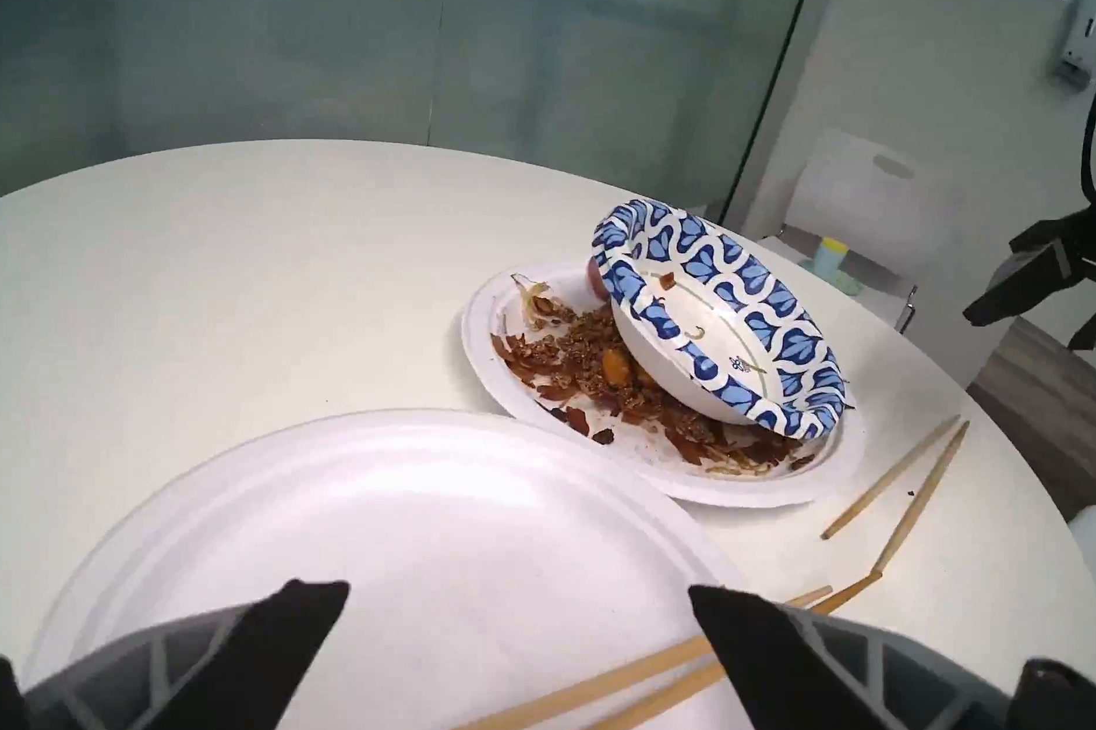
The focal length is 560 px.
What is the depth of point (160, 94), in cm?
59.3
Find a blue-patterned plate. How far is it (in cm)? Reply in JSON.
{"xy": [718, 330], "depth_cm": 38.7}
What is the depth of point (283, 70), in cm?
67.3
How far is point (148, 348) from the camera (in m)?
0.30
